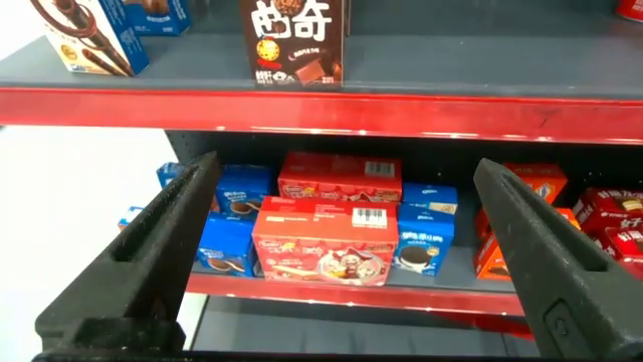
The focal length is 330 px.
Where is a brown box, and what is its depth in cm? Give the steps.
Pixel: (293, 26)
Edge pixels: (246, 43), (343, 43)
Apparent size = 343 - 246 = 97 px
Real size ≈ 9.0 cm
Depth = focal length × real size / apparent size = 330 × 9.0 / 97 = 30.6 cm
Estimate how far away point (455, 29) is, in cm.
42.6
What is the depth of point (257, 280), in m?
0.661
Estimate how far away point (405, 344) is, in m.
0.995
